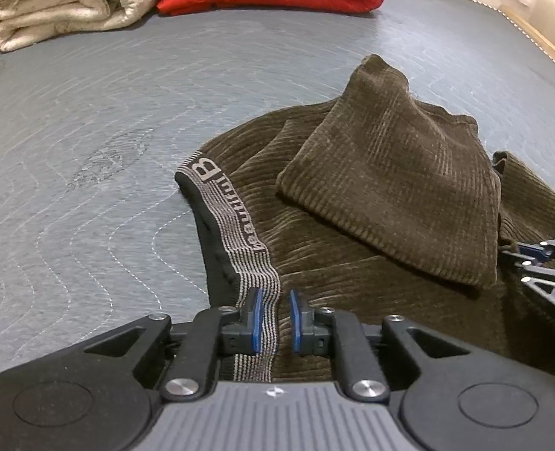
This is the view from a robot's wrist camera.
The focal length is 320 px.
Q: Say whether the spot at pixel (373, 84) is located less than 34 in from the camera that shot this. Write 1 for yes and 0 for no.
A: 1
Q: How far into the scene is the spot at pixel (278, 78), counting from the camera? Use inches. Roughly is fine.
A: 20
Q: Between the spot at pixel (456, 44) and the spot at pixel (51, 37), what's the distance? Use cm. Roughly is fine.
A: 117
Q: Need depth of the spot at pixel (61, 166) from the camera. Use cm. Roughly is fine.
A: 39
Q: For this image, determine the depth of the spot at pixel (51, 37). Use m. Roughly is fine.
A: 0.65
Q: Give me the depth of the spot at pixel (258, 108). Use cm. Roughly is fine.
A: 46
